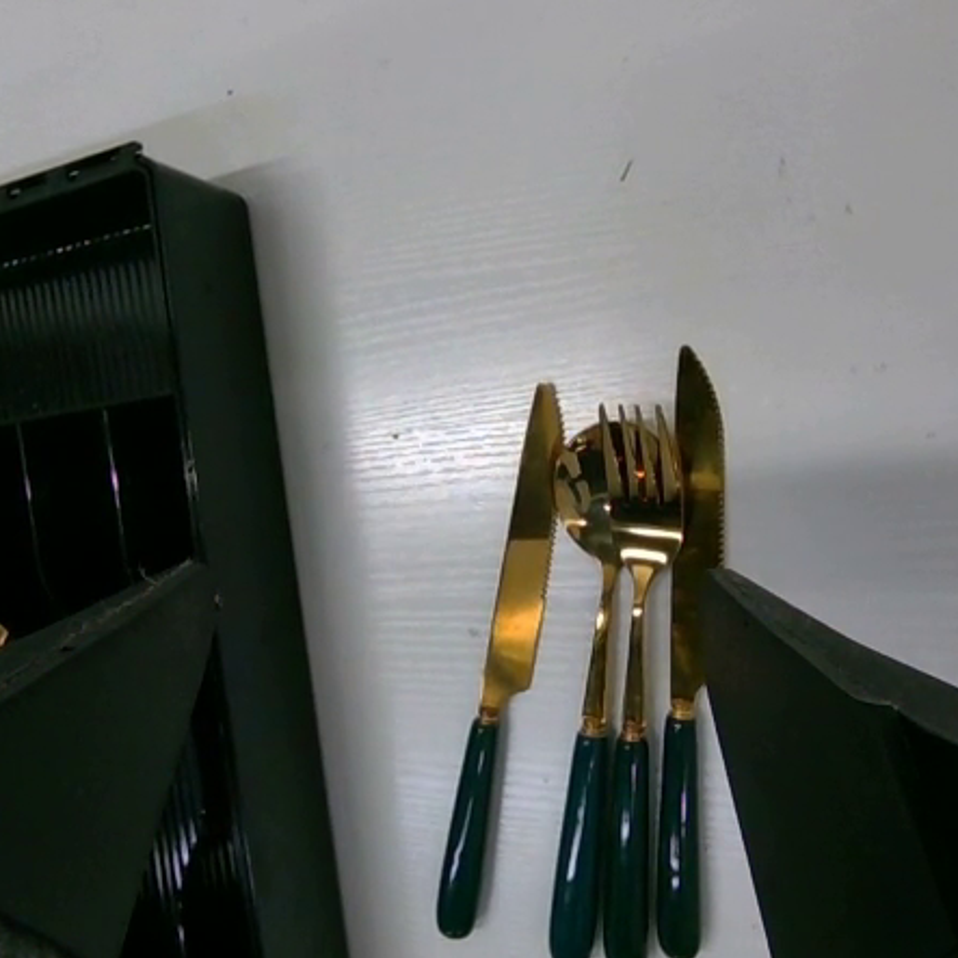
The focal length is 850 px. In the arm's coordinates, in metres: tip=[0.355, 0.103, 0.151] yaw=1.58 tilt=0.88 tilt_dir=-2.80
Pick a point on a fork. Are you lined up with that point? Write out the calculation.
Fork: at (645, 515)
Going straight down, the gripper lands at: (613, 518)
Gap right in the picture ≈ 0.009 m
Gap up in the picture ≈ 0.001 m
Picture right, in the arm's axes = (cos(yaw), sin(yaw)) = (cos(1.58), sin(1.58)) = (-0.009, 1.000)
Picture up, in the arm's axes = (-sin(yaw), cos(yaw)) = (-1.000, -0.009)
Move = gap right * picture right + gap up * picture up = 0.009 * (-0.009, 1.000) + 0.001 * (-1.000, -0.009) = (-0.001, 0.009) m
Goal = tip + move = (0.355, 0.103) + (-0.001, 0.009) = (0.354, 0.112) m
Length of the move = sqrt((-0.001)^2 + 0.009^2) = 0.009 m
Lined up (within 0.02 m)? 0.009 < 0.02, so yes
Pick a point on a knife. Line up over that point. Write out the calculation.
Knife: at (520, 602)
Going straight down, the gripper lands at: (613, 518)
Gap right in the picture ≈ -0.034 m
Gap up in the picture ≈ -0.031 m
Picture right, in the arm's axes = (cos(yaw), sin(yaw)) = (cos(1.58), sin(1.58)) = (-0.009, 1.000)
Picture up, in the arm's axes = (-sin(yaw), cos(yaw)) = (-1.000, -0.009)
Move = gap right * picture right + gap up * picture up = -0.034 * (-0.009, 1.000) + (-0.031) * (-1.000, -0.009) = (0.031, -0.034) m
Goal = tip + move = (0.355, 0.103) + (0.031, -0.034) = (0.386, 0.069) m
Length of the move = sqrt(0.031^2 + (-0.034)^2) = 0.046 m
Lined up before moving (within 0.02 m)? 0.046 >= 0.02, so no
